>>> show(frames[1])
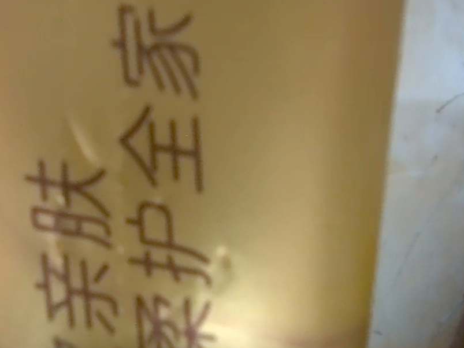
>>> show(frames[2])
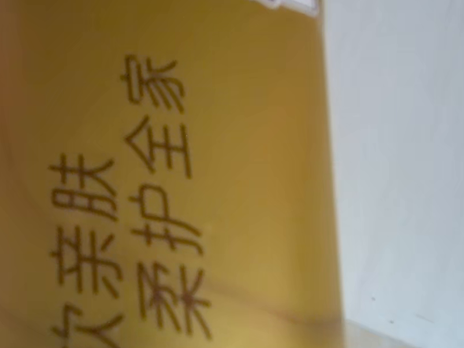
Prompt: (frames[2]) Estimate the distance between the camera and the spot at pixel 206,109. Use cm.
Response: about 6.5 centimeters

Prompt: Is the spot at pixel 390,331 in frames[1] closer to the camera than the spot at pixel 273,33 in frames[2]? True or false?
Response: false

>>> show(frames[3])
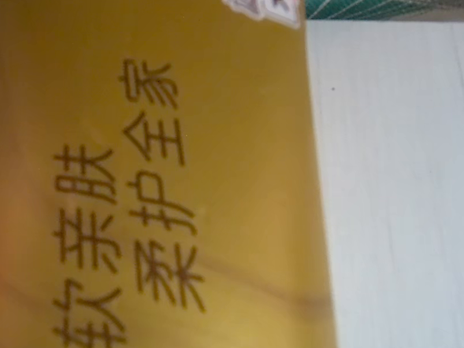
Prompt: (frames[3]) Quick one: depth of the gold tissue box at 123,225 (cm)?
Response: about 6.1 centimeters

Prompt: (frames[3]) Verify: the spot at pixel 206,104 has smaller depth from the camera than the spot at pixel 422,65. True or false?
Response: true

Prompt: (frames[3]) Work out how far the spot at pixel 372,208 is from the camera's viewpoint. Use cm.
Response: about 16.1 centimeters

